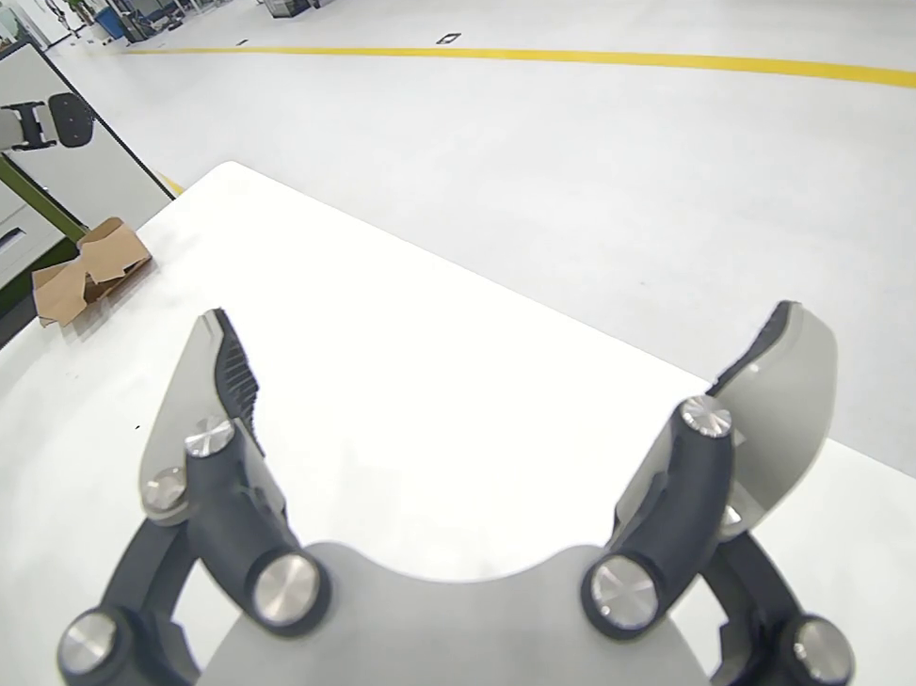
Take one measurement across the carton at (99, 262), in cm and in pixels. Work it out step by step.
Real size ~ 15.5 cm
Endpoints: (37, 309), (136, 235)
Size in pixels = sqrt((136 - 37)**2 + (309 - 235)**2) = 124 px
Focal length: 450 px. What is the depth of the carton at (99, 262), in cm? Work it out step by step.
Depth = focal length * real size / size in pixels = 450 * 15.5 / 124 = 56.2 cm
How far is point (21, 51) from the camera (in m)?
1.201
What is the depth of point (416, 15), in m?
2.829
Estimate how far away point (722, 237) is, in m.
1.105
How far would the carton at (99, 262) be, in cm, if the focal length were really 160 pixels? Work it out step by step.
Depth = focal length * real size / size in pixels = 160 * 15.5 / 124 = 20.0 cm
